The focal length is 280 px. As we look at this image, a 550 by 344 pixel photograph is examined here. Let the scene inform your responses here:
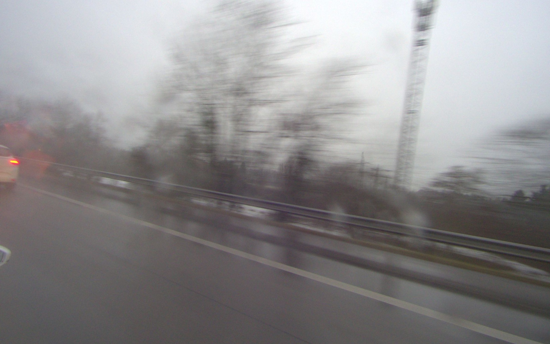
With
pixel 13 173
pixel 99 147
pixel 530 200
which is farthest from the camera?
pixel 99 147

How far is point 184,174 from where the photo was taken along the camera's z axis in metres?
18.0

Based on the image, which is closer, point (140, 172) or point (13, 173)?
point (13, 173)

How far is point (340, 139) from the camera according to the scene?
52.5ft

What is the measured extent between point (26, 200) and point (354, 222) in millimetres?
10306

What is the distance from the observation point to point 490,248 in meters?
6.96

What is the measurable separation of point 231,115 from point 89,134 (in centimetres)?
2285

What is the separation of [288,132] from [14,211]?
11.7 meters

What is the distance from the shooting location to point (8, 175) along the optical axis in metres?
8.55

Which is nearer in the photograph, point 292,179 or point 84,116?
point 292,179

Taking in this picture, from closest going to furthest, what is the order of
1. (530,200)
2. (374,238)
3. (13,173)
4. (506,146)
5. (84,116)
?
(13,173) < (374,238) < (506,146) < (530,200) < (84,116)

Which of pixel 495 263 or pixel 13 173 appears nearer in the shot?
pixel 13 173

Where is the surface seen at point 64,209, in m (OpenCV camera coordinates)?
(-5.73, 0.79, 7.63)

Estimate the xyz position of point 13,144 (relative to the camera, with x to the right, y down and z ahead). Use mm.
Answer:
(-8094, -1031, 8709)

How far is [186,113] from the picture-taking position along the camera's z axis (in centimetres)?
1715

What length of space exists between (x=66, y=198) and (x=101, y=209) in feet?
7.37

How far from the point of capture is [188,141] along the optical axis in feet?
59.7

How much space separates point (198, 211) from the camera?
442 inches

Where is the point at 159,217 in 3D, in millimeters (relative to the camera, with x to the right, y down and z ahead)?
(-5691, 1753, 13716)

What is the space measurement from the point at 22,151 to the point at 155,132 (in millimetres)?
11951

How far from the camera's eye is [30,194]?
910 cm

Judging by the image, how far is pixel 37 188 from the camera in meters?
9.14

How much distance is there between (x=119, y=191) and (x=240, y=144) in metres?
6.77
